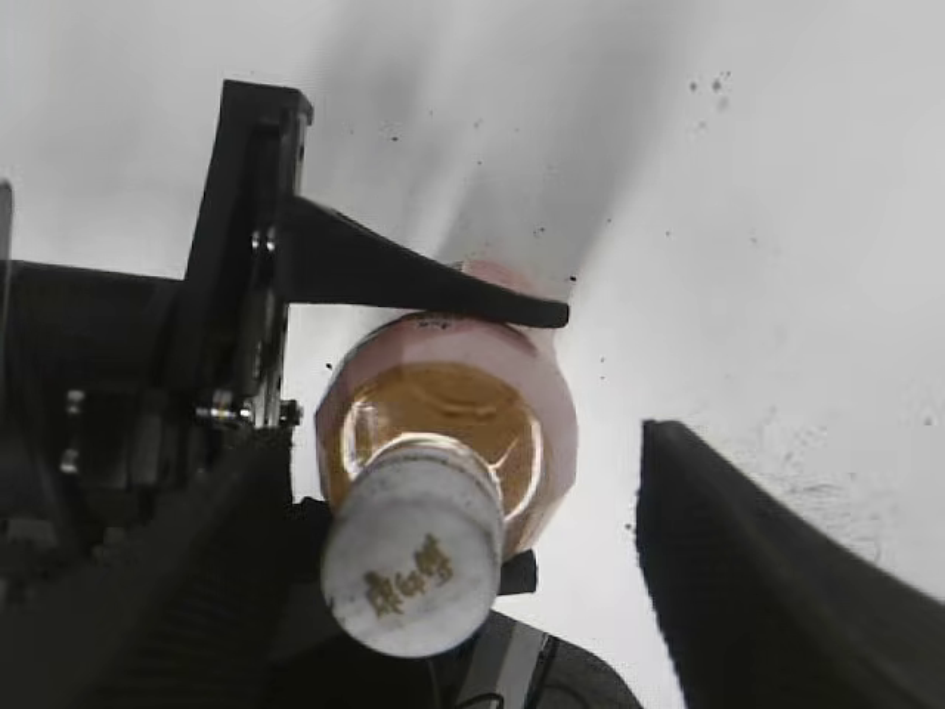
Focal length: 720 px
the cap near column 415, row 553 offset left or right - left 1 cm
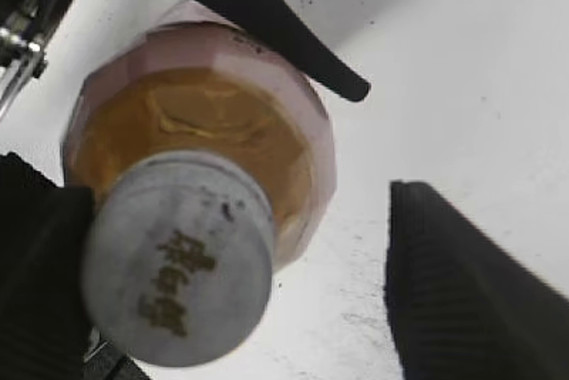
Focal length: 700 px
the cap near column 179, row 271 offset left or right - left 1 cm
